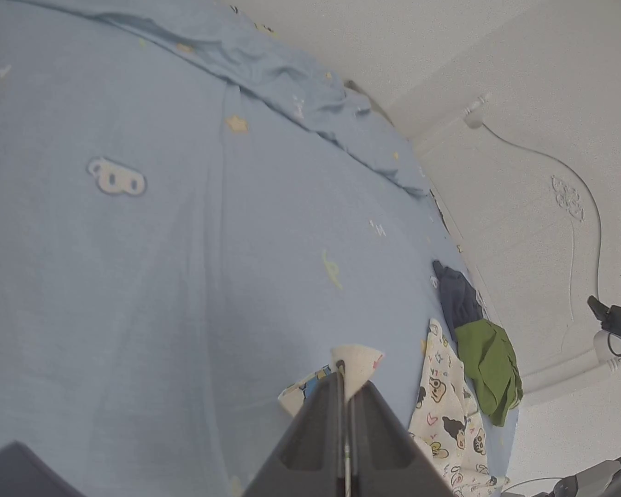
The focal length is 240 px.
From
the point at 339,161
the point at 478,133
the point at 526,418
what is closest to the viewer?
the point at 339,161

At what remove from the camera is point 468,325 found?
17.30 inches

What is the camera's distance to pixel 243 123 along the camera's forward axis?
0.33m

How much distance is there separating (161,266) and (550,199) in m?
1.24

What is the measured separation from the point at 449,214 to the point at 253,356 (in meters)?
1.16

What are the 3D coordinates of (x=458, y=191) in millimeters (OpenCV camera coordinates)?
(722, -289, 1024)

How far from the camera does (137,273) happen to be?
152 mm

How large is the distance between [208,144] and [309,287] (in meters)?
0.20

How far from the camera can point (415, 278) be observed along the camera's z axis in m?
0.47

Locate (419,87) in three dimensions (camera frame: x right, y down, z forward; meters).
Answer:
(0.717, -1.126, 1.356)

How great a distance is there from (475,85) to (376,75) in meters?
0.63

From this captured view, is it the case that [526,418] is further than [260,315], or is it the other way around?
[526,418]

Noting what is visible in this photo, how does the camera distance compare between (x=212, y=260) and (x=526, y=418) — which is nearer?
(x=212, y=260)

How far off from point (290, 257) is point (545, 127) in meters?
1.32

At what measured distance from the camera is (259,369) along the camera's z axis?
177 millimetres

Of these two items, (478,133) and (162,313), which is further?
(478,133)

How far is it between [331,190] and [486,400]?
57.3 cm

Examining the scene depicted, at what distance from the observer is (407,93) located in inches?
56.40

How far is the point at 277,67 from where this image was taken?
39.1 centimetres

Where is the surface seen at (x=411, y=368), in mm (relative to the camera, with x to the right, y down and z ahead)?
(143, 176, 304)

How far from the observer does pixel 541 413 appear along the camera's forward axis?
0.55 meters

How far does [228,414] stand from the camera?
143mm

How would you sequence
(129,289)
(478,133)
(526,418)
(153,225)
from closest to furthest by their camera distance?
(129,289), (153,225), (526,418), (478,133)
